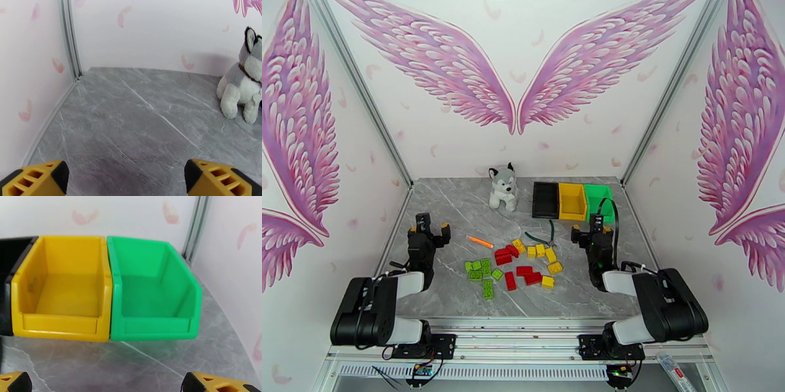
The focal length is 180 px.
Q1. For alignment with the containers @ (x=71, y=288), would you move the gripper left or right?
A1. Left

Q2. if the hand moves 30cm straight ahead, does it still fall short of the containers @ (x=71, y=288)
A2. No

